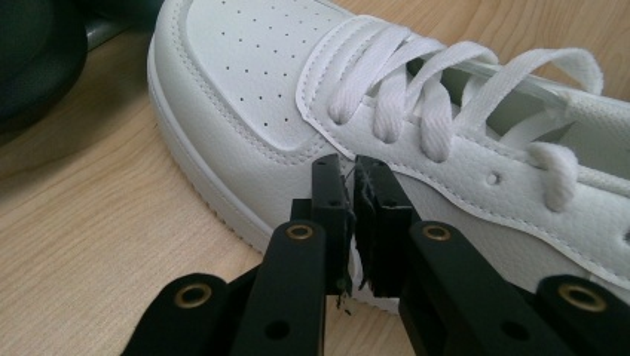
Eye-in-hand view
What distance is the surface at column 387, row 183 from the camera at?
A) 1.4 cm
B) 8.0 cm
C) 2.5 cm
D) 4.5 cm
B)

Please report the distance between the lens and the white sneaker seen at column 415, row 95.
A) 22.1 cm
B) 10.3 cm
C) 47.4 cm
B)

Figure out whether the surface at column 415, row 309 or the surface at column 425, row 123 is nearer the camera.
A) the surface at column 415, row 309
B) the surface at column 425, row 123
A)

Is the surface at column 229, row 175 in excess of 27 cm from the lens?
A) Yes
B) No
B)

